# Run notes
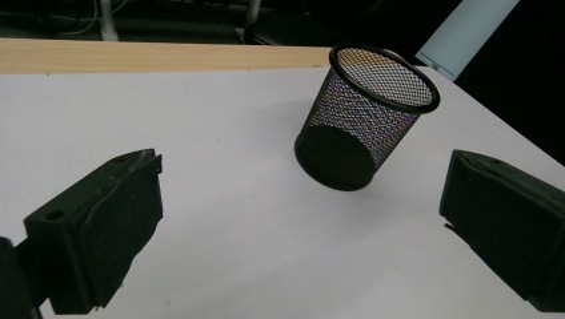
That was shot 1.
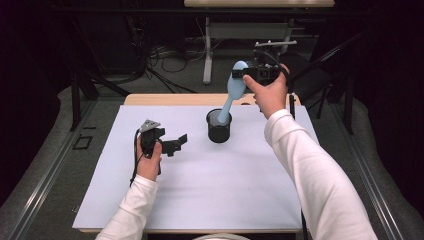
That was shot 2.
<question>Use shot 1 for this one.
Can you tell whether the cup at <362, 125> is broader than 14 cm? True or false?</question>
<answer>False</answer>
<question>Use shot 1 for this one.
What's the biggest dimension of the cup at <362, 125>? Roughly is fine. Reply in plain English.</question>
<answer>Measured end to end, the cup at <362, 125> is approximately 13 cm.</answer>
